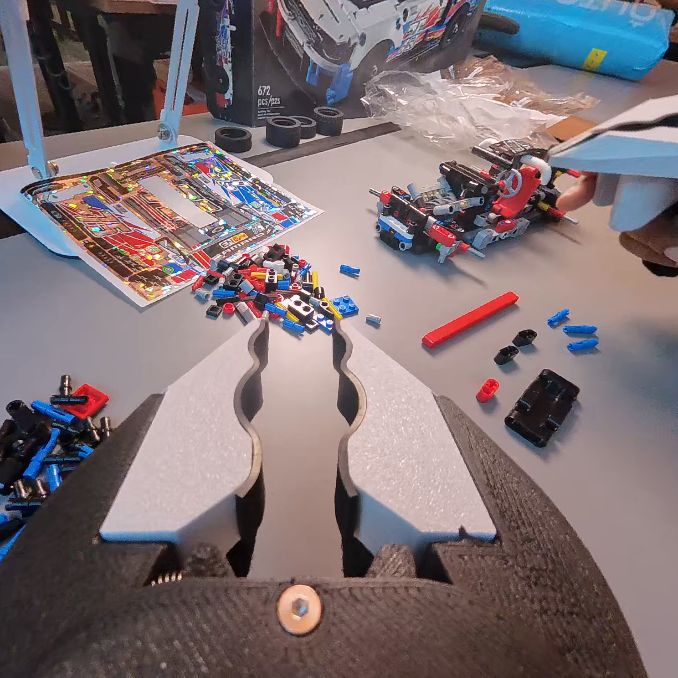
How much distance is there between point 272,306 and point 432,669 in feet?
0.71

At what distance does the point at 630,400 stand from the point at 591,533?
0.360 feet

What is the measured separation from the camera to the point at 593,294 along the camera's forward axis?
1.114 ft

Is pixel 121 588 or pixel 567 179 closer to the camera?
pixel 121 588

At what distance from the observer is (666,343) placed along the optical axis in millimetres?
306

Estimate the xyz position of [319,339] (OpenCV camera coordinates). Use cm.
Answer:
(-1.6, 0.2, 24.2)

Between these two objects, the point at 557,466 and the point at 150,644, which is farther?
the point at 557,466

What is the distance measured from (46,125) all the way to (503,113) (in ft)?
8.03

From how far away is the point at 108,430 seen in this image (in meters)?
0.16

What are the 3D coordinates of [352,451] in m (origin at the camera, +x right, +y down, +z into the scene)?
(0.002, 0.025, 0.079)

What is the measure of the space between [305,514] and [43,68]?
1948mm

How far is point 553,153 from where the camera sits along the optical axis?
233mm

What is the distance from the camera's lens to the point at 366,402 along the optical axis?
0.09m

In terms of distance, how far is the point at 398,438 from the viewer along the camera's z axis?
8.3cm

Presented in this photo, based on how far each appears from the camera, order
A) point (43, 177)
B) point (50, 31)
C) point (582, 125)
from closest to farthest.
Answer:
point (43, 177)
point (582, 125)
point (50, 31)

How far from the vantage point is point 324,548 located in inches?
6.03

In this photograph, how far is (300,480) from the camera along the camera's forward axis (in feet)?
0.57

